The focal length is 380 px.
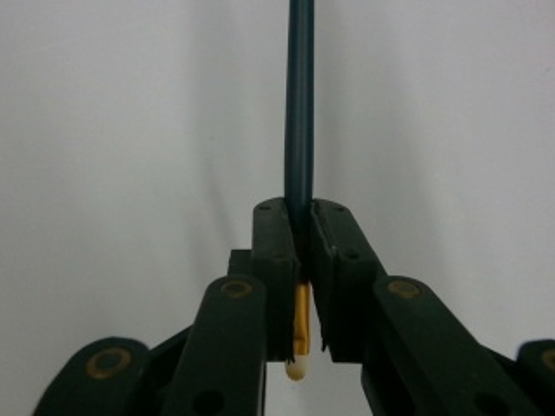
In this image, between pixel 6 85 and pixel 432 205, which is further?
pixel 432 205

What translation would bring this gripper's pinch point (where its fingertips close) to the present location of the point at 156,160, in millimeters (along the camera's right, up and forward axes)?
(-53, 25, 35)

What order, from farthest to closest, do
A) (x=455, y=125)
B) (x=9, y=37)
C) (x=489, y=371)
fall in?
(x=455, y=125), (x=9, y=37), (x=489, y=371)

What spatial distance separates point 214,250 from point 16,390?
94 millimetres

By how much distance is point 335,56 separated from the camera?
157mm

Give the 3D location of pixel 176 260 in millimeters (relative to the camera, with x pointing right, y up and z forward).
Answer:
(-41, -21, 151)

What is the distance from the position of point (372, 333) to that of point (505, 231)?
13.5 centimetres

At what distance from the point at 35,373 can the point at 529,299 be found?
21.5 cm

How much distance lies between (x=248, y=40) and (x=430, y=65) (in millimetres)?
79

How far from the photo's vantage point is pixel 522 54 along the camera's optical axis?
0.560ft

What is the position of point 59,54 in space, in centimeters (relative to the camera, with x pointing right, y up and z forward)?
(-8.3, 5.8, 14.0)

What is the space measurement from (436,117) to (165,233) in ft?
0.410

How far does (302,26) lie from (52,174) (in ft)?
0.368

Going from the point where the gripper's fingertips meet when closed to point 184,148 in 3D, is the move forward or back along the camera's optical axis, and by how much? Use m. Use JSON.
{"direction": "forward", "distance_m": 0.037}

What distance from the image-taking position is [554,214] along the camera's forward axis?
0.580ft

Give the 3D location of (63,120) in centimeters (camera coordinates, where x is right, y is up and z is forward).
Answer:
(-8.2, 3.4, 14.1)

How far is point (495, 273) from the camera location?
0.569 ft

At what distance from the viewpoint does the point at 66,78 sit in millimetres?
141

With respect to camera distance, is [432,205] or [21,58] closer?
[21,58]

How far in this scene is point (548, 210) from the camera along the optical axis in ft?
0.578

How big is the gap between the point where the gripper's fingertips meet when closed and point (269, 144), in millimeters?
54

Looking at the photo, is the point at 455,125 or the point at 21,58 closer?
the point at 21,58

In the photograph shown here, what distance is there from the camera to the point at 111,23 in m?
0.143

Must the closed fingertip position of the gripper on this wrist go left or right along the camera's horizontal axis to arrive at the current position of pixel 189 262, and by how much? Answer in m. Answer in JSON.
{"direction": "left", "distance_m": 0.041}

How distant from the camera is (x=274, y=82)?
0.154 meters

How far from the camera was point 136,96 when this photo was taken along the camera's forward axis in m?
0.145

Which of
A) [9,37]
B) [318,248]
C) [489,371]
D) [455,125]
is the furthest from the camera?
[455,125]
